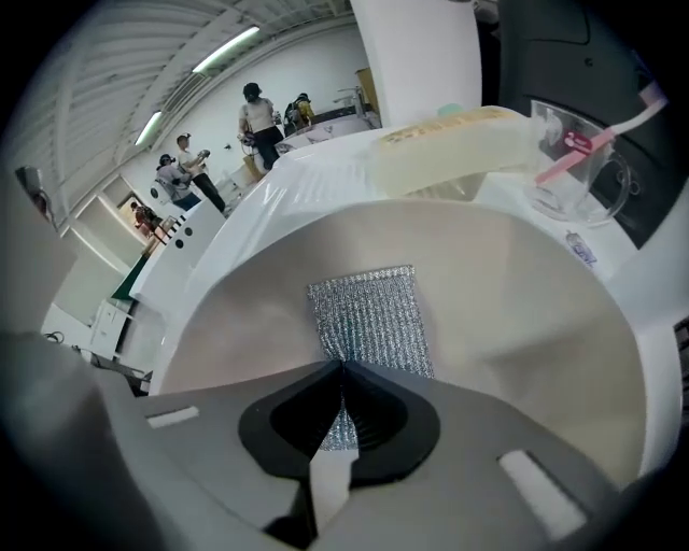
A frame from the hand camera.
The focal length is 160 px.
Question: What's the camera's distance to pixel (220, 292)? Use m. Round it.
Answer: 0.10m

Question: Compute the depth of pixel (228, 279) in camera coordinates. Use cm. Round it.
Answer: 10cm

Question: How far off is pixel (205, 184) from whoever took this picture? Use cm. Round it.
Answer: 215cm

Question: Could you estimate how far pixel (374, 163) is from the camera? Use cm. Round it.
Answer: 19cm

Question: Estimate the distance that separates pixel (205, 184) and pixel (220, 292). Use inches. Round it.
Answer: 143in

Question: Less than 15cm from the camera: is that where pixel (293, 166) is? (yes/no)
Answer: No

